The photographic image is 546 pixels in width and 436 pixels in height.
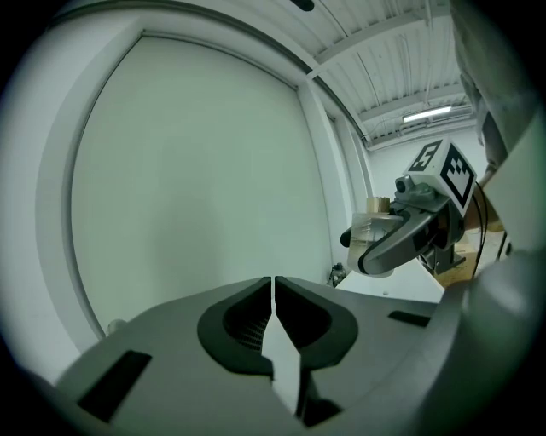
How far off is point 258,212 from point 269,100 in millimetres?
857

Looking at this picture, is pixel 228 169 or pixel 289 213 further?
pixel 289 213

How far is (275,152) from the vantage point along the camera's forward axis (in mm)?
739

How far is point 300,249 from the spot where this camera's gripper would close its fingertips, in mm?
743

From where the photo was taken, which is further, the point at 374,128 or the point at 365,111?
the point at 374,128

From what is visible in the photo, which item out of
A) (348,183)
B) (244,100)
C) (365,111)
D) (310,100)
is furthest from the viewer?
(365,111)

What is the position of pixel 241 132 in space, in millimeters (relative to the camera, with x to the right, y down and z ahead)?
(-161, -437, 587)

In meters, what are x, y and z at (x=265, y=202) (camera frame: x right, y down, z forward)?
(-0.037, -0.074, 0.653)

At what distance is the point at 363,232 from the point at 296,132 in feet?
3.520

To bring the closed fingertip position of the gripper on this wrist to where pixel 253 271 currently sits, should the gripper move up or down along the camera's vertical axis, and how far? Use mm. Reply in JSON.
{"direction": "down", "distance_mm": 202}

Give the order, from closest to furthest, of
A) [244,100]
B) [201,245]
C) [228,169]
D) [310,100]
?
[201,245] < [228,169] < [244,100] < [310,100]

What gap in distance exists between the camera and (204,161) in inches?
18.05

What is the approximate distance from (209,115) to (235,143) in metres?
0.189

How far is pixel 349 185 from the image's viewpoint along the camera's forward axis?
1.635 metres

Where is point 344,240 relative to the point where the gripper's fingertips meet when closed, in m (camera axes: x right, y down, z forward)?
(0.106, -0.015, 0.079)

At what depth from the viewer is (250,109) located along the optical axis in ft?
2.081

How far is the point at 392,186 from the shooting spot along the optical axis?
113.22 inches

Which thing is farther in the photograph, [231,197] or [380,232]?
[231,197]

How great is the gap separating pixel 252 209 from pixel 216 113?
1.667 ft

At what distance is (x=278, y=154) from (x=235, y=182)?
37.4 centimetres

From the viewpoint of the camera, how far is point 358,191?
66.09 inches

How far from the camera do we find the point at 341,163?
1097 mm

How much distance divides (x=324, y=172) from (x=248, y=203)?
0.823 meters

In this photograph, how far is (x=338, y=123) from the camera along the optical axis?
1658 mm

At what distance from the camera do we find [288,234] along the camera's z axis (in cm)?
74.9

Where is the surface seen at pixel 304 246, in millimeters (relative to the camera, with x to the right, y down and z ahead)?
(217, 204, 848)

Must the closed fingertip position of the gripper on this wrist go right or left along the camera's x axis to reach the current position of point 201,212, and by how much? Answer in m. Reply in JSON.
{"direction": "left", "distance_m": 0.273}
